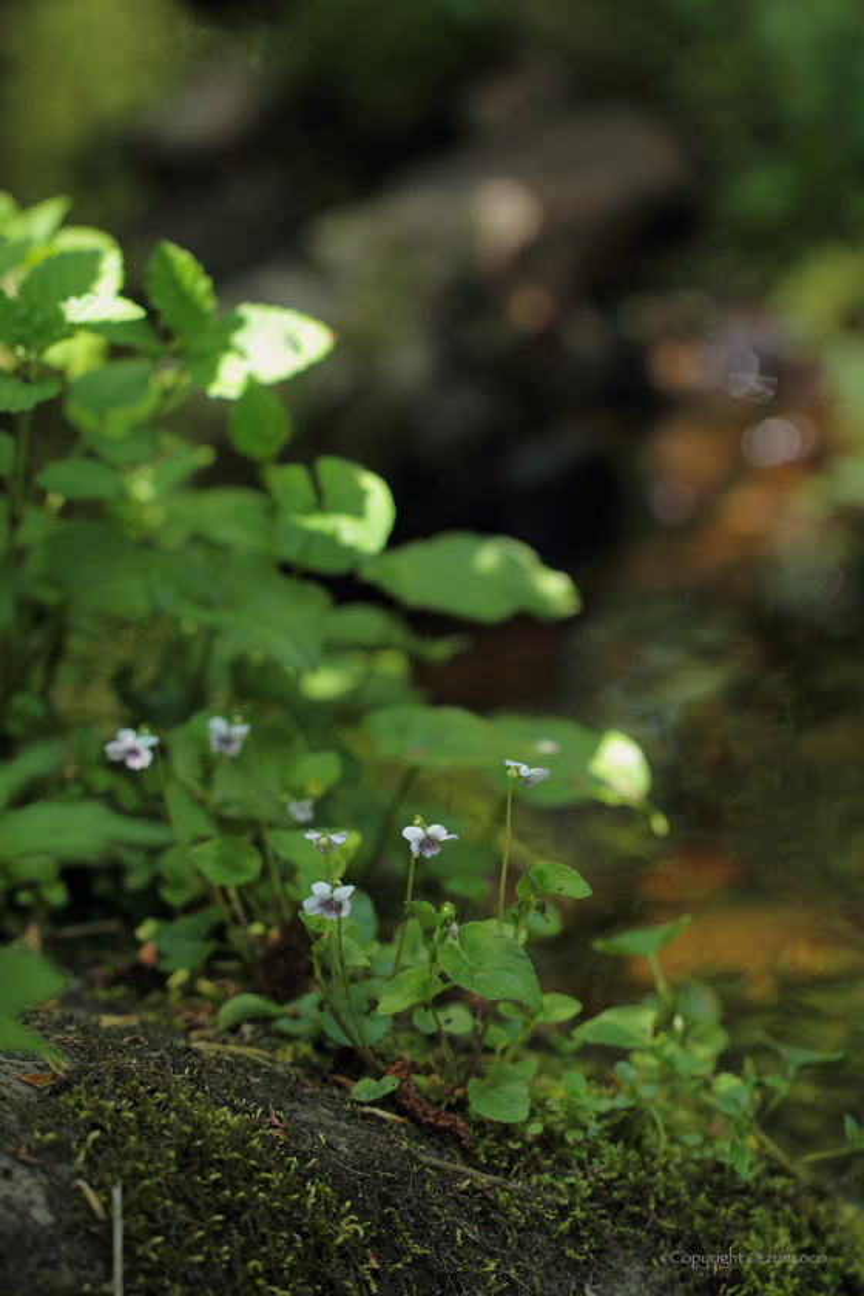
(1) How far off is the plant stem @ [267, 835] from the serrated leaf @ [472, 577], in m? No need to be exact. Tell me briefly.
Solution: Somewhere around 0.16 m.
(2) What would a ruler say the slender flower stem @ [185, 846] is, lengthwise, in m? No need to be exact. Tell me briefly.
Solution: I'd guess 0.06 m.
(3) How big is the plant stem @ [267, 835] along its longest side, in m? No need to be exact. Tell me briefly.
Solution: Maybe 0.06 m.
